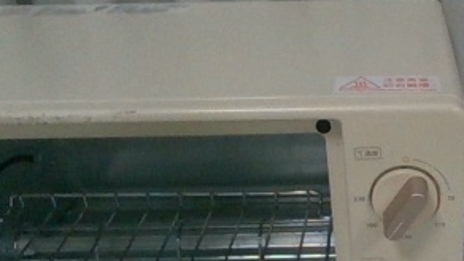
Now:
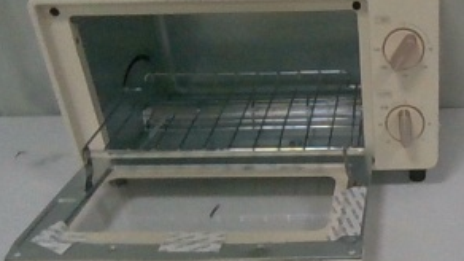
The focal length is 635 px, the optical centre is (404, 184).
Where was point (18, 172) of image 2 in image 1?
hidden
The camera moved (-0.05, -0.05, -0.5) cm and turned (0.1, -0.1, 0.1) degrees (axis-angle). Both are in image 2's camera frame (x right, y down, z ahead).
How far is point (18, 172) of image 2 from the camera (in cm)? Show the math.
Match in image 1: hidden, so can't triangulate
Depth ≈ 70.1 cm
